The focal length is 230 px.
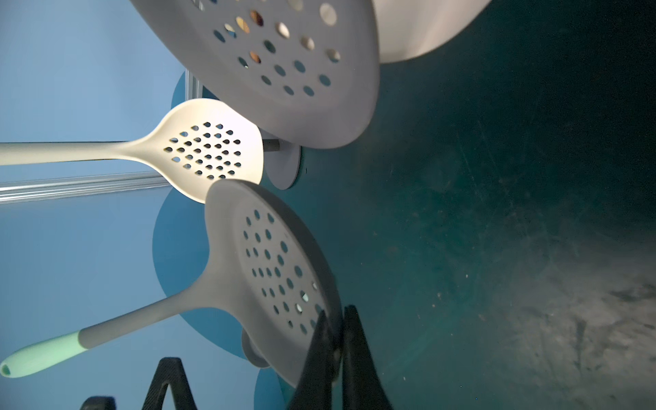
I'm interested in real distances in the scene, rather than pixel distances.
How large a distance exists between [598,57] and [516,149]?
50mm

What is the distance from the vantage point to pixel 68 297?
495mm

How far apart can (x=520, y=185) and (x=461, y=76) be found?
0.256 ft

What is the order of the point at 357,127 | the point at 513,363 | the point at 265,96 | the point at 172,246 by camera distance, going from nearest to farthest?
the point at 357,127, the point at 265,96, the point at 513,363, the point at 172,246

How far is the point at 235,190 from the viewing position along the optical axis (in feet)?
0.388

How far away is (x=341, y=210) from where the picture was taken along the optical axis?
281 millimetres

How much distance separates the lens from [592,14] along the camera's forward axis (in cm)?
11.0

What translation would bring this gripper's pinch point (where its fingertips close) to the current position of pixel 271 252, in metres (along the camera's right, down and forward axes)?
(-0.035, -0.021, 0.027)

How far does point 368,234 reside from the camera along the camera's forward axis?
248 millimetres

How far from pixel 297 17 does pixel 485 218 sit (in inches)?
6.28

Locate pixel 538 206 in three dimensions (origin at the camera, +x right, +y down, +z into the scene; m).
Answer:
(0.124, 0.008, 0.135)

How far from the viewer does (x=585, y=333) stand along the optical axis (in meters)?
0.126

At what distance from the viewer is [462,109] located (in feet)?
0.530

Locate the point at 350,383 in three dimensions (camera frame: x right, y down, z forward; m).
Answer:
(0.006, 0.049, 0.062)

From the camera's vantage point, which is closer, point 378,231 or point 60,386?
point 378,231

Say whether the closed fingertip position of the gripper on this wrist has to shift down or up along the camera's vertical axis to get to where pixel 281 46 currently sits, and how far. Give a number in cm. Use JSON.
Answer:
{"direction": "up", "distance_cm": 10.7}

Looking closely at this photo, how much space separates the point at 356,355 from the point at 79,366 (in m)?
0.690

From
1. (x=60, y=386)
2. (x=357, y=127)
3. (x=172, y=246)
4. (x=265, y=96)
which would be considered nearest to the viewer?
(x=357, y=127)

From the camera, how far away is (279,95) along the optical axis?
0.381 ft

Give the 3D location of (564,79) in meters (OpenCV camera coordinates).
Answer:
(0.125, -0.055, 0.120)

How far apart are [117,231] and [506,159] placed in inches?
31.83

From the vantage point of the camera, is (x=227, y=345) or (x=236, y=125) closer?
(x=236, y=125)

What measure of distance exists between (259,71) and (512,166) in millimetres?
156

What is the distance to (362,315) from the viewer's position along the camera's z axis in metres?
0.272

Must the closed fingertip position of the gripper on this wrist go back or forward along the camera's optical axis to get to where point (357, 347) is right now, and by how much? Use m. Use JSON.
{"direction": "back", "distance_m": 0.023}

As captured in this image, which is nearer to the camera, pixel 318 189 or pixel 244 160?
pixel 244 160

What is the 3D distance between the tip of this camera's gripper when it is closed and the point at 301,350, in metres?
0.060
